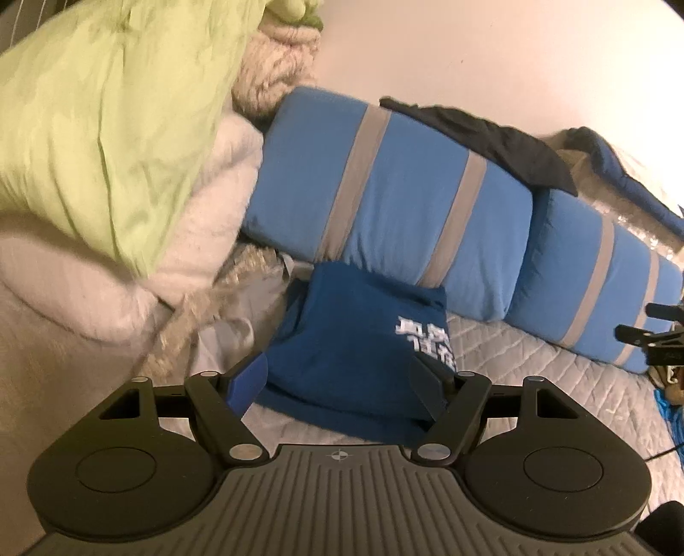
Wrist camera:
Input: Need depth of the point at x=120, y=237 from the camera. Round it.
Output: 20 centimetres.
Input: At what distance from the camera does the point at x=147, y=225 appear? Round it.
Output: 23 centimetres.
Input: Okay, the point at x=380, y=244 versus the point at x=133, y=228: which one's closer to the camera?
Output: The point at x=133, y=228.
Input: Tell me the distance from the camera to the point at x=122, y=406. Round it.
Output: 7 centimetres.
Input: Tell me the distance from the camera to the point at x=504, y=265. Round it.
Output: 53 centimetres.
